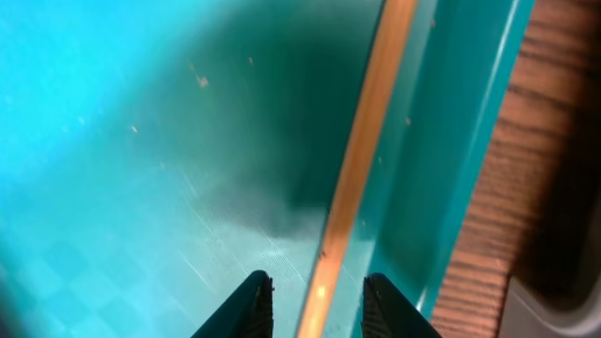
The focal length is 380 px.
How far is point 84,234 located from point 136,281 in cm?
2.1

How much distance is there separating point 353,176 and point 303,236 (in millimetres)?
23

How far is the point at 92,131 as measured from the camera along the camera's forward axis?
10.5 cm

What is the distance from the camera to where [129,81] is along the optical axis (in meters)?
0.100

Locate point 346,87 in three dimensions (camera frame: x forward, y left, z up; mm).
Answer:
(96, -12, 21)

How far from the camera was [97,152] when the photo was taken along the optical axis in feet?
0.351

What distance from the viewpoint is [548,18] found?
9.0 cm

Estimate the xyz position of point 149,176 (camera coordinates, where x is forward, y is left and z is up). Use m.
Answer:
(0.108, 0.042, -0.002)

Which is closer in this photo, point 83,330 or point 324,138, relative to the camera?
point 324,138

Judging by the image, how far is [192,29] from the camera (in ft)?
0.311

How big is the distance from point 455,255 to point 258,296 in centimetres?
6.2

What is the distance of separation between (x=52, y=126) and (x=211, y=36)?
5.2 centimetres

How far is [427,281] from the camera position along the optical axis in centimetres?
9.8

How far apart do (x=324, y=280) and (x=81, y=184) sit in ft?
0.247

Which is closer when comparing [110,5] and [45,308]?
[110,5]

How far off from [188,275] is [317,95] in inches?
2.62

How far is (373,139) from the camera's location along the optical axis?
0.100 meters

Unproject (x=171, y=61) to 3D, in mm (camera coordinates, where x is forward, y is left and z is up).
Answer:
(97, 33, 28)

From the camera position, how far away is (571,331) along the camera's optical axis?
3.43 inches

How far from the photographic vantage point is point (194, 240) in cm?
11.3

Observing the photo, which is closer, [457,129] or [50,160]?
[457,129]
